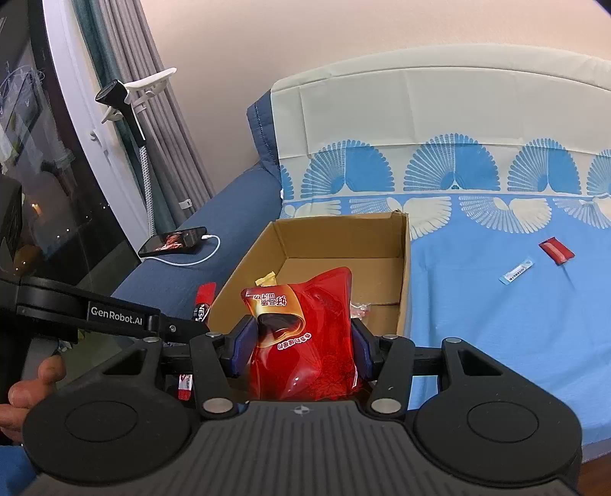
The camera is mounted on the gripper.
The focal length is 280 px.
How much farther into the scene does the surface at x=425, y=60 lie than the glossy red snack pouch at x=306, y=336? I need it in inches. Reply in plain English.
The front-to-back separation from the glossy red snack pouch at x=306, y=336 back to the surface at x=425, y=60 is 16.9 inches.

The surface at x=112, y=79 or the surface at x=503, y=131: which one is farther away from the camera? Reply in plain English.
Looking at the surface at x=112, y=79 and the surface at x=503, y=131, the one further back is the surface at x=112, y=79.

What is the depth value of the white-and-black stand at x=126, y=99? I need it in inches. Reply in plain English.
In this image, the depth of the white-and-black stand at x=126, y=99 is roughly 26.3 inches.

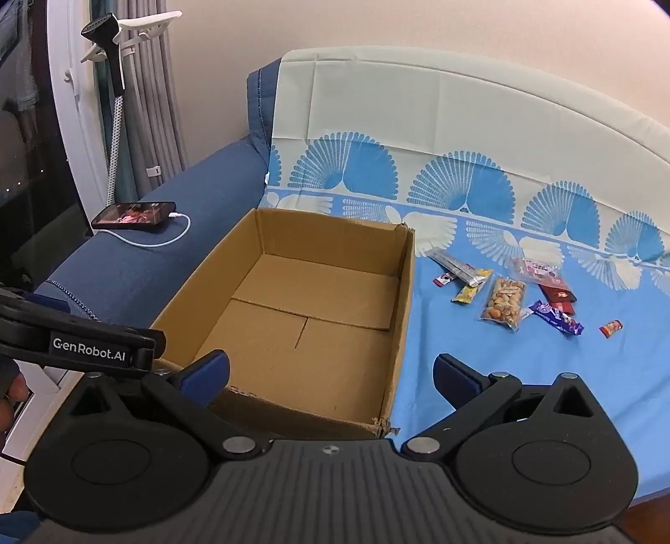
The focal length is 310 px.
The small yellow bar at x=465, y=293 or the surface at x=554, y=438: which one is farther away from the camera? Reply in plain English.
Looking at the small yellow bar at x=465, y=293 and the surface at x=554, y=438, the one further back is the small yellow bar at x=465, y=293.

What is the depth value of the grey-and-yellow packet at x=460, y=268? I need it in inches. Reply in plain English.
In this image, the depth of the grey-and-yellow packet at x=460, y=268 is roughly 22.2 inches.

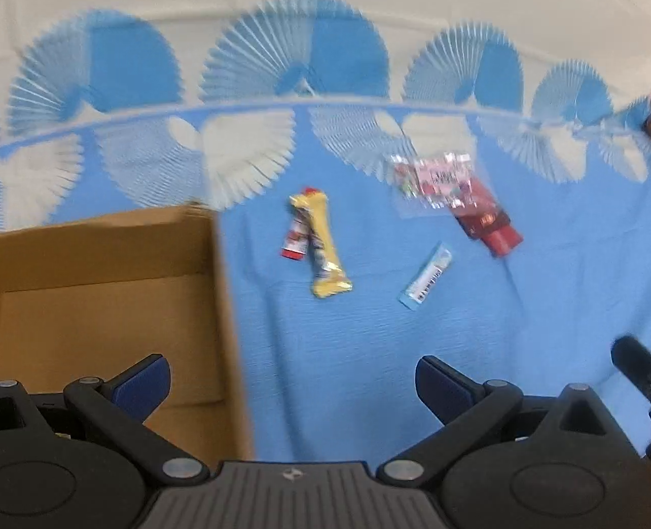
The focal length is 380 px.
The blue fan-patterned cloth at x=356, y=358 or the dark red pouch at x=490, y=228: which one is farther away from the camera? Reply in plain English.
Looking at the blue fan-patterned cloth at x=356, y=358 and the dark red pouch at x=490, y=228, the one further back is the dark red pouch.

What is the depth value of the yellow wrapped bar at x=323, y=253? I need it in inches. Reply in plain English.
In this image, the depth of the yellow wrapped bar at x=323, y=253 is roughly 15.7 inches.

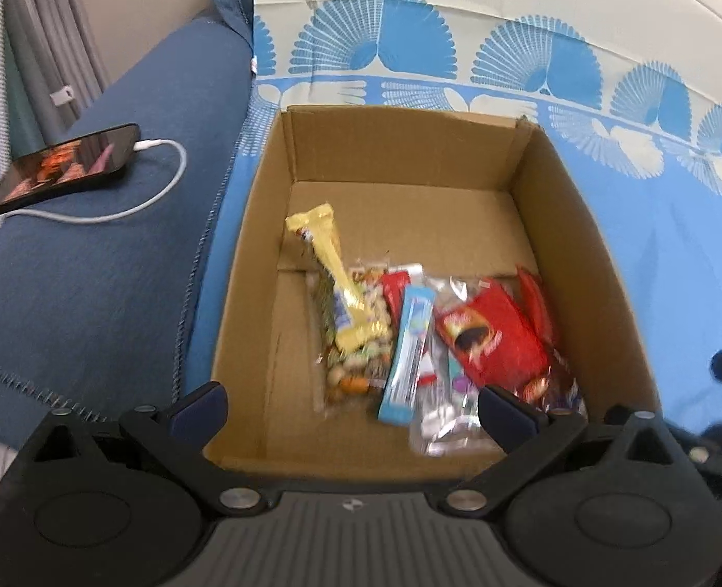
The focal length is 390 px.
The surface at x=317, y=427 or the box at x=402, y=146: which one is farther away from the camera? Reply in plain English.
Looking at the surface at x=317, y=427 and the box at x=402, y=146, the one further back is the box at x=402, y=146.

What is the depth value of the surface at x=356, y=179? I need it in inches. Reply in plain English.
In this image, the depth of the surface at x=356, y=179 is roughly 16.9 inches.

